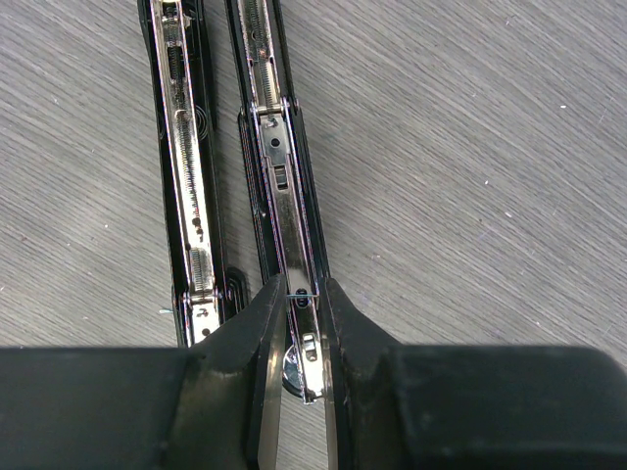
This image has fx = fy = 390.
> camera to point <607, 292> distance pls
A) 0.44 m B) 0.22 m
B) 0.22 m
> What's the distance to point <594, 91> from the camera position?
A) 0.37 m B) 0.20 m
B) 0.20 m
> what's the real distance point <367, 66> to point <607, 292>
A) 0.10 m B) 0.18 m
B) 0.18 m
> In this picture, how far from the camera is point <457, 139>?
A) 0.32 m B) 0.78 m C) 0.50 m D) 0.20 m
D) 0.20 m
> How far from the camera would you say point <212, 46> is?
A) 0.19 m B) 0.12 m
A) 0.19 m
> Camera distance of point <541, 339>?
A) 0.10 m B) 0.05 m C) 0.22 m D) 0.46 m
C) 0.22 m
